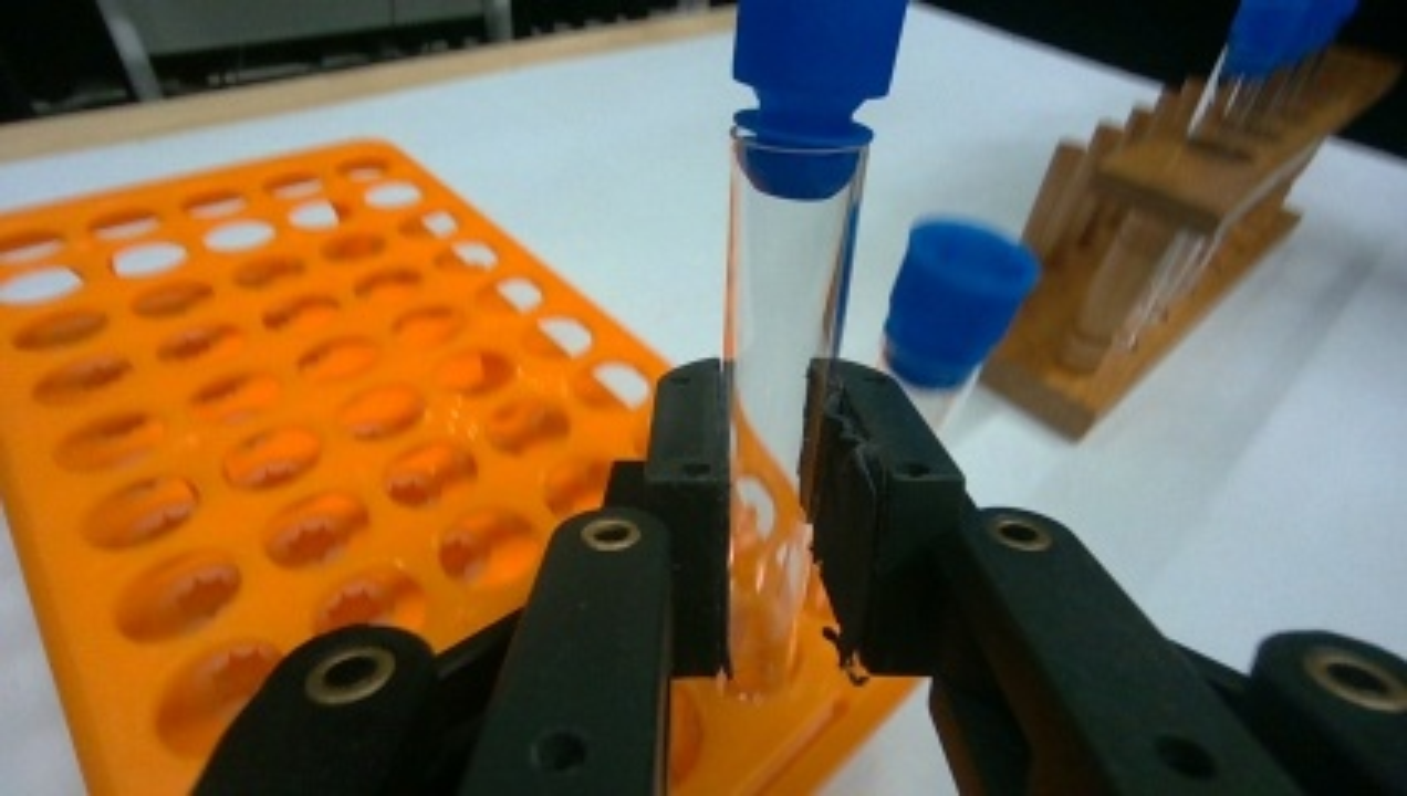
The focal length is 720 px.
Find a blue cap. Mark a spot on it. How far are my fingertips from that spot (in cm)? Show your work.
Where the fingertips would meet: at (765, 446), depth ≈ 11.4 cm
Blue cap: at (970, 273), depth ≈ 8.9 cm
Ahead = object depth - fingertip depth = 8.9 - 11.4 = -2.5 cm
Right of the fingertips ≈ 2.3 cm
Down from the fingertips ≈ -2.3 cm
Straight-line distance = √(ahead² + right² + down²) = √((-2.5)² + 2.3² + (-2.3)²) = 4.1 cm
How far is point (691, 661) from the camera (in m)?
0.084
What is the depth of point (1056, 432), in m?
0.244
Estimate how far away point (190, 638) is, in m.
0.115
